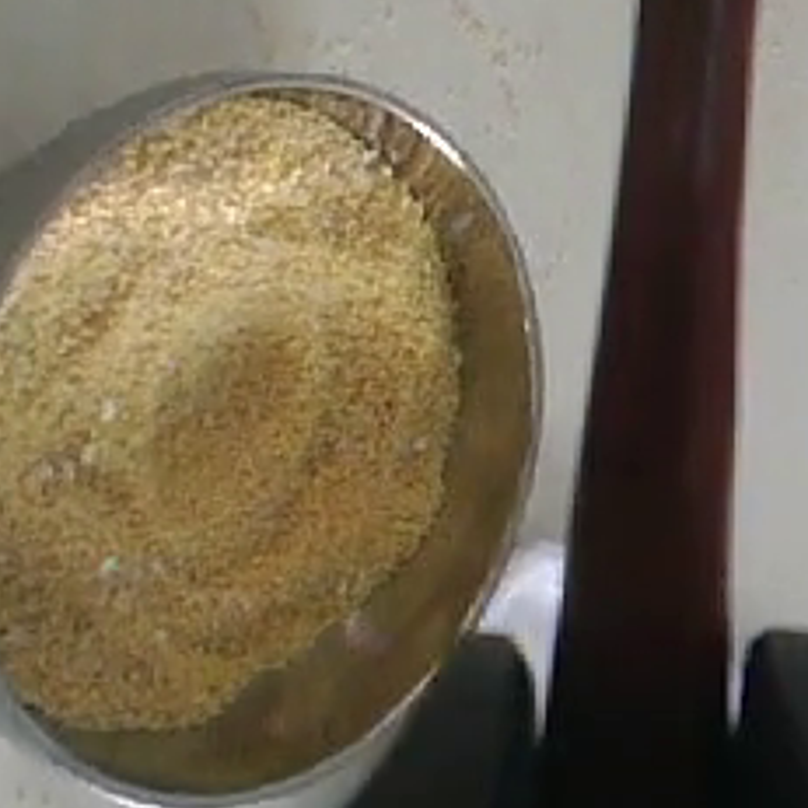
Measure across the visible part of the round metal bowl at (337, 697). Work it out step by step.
Actual span ≈ 13.4 cm
Opposite edges: (20, 743), (403, 105)
Apparent span = √((403 - 20)² + (743 - 105)²) = 744 px
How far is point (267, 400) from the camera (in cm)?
35.8
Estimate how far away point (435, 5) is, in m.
0.430
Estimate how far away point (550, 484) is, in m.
0.482
